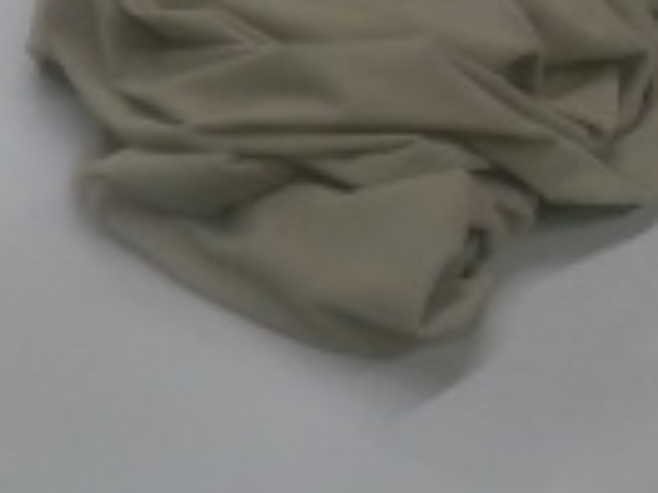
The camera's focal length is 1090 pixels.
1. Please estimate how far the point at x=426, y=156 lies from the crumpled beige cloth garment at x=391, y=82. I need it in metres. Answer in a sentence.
distance from the point at x=426, y=156 to the crumpled beige cloth garment at x=391, y=82 is roughly 0.021 m
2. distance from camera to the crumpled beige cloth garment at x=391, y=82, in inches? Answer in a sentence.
From where the picture was taken, the crumpled beige cloth garment at x=391, y=82 is about 10.5 in away.
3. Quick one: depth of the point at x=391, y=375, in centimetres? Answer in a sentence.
The distance from the camera to the point at x=391, y=375 is 25.2 cm.
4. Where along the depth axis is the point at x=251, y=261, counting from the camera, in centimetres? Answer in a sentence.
The camera sees the point at x=251, y=261 at a depth of 26.4 cm.
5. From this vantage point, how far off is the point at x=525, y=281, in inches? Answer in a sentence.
The point at x=525, y=281 lies at roughly 11.3 in from the camera.
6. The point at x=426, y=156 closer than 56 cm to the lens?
Yes.
